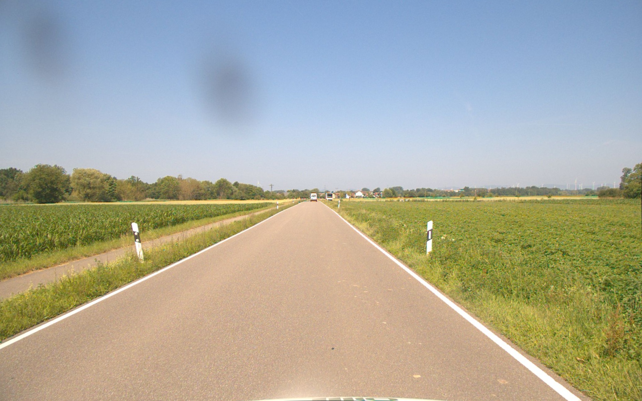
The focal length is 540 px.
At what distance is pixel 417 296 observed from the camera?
27.8 feet

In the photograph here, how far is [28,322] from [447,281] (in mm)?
6646

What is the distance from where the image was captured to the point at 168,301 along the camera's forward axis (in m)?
8.26

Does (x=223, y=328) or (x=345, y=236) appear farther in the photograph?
(x=345, y=236)

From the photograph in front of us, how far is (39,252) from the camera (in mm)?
17551

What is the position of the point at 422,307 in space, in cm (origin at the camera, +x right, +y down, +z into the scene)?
(137, 150, 766)

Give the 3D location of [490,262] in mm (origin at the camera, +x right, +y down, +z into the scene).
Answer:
(2983, 1123, 9810)

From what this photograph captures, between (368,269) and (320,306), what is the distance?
14.3 ft

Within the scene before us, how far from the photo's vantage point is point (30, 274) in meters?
14.0

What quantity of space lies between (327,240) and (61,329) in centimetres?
1294

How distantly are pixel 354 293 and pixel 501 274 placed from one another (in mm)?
2294

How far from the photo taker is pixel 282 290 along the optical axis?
8853mm

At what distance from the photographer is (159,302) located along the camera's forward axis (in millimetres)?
8246

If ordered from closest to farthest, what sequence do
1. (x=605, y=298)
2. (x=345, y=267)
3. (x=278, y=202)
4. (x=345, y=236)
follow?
(x=605, y=298) → (x=345, y=267) → (x=345, y=236) → (x=278, y=202)

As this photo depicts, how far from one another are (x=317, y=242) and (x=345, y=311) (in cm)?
1114

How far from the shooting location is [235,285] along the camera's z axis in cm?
965

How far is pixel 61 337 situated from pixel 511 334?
17.2 feet

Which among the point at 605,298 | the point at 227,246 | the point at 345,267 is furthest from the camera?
the point at 227,246

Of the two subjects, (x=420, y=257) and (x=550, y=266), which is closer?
(x=550, y=266)

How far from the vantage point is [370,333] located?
20.1ft

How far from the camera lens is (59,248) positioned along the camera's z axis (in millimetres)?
18696

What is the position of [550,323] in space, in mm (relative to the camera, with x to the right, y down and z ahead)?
(2561, 1377, 6168)

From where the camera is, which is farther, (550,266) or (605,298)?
(550,266)
